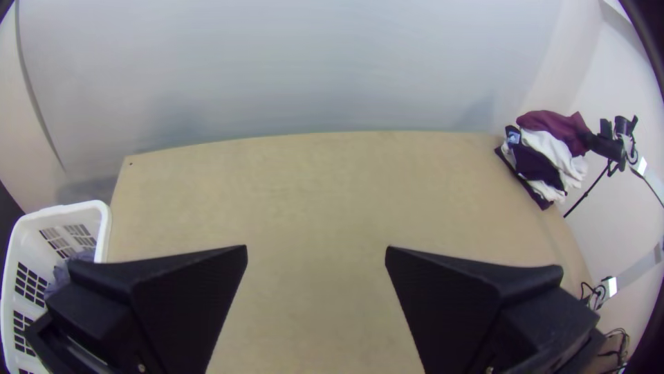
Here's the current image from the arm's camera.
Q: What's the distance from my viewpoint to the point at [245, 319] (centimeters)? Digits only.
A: 25.4
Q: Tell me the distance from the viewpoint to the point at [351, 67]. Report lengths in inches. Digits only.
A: 20.8
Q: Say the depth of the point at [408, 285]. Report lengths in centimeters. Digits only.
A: 8.4
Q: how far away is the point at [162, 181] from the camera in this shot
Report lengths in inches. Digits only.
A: 14.4
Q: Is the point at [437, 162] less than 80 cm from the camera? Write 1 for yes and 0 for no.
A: 1
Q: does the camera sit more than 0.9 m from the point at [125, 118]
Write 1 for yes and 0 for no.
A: 0
